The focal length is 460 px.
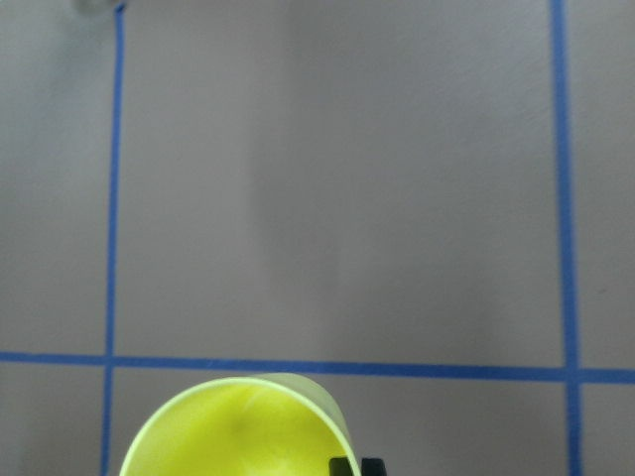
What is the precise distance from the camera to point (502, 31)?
1.164 ft

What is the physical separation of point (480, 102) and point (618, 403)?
0.773 feet

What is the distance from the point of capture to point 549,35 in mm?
344

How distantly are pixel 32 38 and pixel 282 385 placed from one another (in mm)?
532

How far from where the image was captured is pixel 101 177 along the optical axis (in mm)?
460

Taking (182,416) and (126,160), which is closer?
(182,416)

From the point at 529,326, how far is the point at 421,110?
185 millimetres

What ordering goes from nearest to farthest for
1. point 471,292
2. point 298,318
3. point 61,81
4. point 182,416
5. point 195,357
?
point 182,416 → point 471,292 → point 298,318 → point 195,357 → point 61,81

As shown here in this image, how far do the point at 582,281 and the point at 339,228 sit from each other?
0.599 ft

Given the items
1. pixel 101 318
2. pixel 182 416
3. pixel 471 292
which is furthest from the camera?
pixel 101 318

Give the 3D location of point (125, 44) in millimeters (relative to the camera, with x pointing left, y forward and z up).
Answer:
(196, 466, 196)

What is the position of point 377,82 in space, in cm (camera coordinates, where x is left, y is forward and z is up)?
(-5.0, 38.2, 12.8)

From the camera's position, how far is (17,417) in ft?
1.52

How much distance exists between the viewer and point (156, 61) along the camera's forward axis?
0.45 metres

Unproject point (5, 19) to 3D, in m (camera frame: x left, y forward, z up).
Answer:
(0.359, 0.523, 0.250)

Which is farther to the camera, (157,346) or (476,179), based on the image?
(157,346)

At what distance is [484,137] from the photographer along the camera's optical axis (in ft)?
1.16

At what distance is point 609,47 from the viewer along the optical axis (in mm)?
331

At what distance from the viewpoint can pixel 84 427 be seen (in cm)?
43.8

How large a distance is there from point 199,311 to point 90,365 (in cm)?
13.0

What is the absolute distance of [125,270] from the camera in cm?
44.1

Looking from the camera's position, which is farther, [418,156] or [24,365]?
[24,365]

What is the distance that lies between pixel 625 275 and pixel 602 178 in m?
0.07
